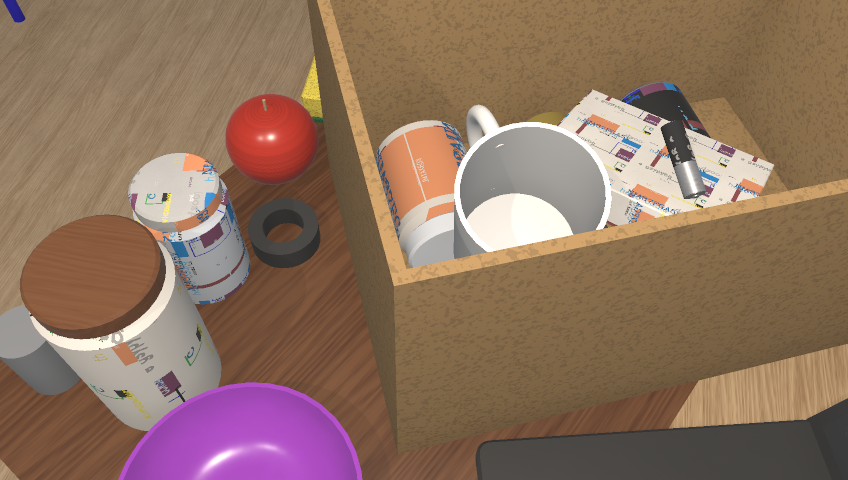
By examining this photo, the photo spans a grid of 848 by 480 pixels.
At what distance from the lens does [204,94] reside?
171.7 cm

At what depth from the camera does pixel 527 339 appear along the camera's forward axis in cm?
37.7

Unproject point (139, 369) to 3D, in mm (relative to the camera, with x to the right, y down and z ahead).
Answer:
(-161, 73, 406)

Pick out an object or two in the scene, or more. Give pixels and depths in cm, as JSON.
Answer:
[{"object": "jar", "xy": [120, 317], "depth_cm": 36.8}]

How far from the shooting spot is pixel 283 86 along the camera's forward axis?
1738 mm

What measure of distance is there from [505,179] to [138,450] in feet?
0.939

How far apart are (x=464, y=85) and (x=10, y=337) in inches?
14.47

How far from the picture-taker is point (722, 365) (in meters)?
0.499

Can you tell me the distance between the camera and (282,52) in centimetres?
180.6

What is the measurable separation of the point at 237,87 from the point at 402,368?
1.498 metres

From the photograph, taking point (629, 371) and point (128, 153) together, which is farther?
point (128, 153)

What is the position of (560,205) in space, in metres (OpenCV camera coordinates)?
(0.092, -0.023, 0.485)

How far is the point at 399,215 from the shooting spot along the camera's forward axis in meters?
0.524

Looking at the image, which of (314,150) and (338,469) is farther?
(314,150)

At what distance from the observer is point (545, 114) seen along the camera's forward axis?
0.584m

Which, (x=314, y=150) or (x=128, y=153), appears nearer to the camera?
(x=314, y=150)

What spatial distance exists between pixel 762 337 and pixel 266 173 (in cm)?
37.7

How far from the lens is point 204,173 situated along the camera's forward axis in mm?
471
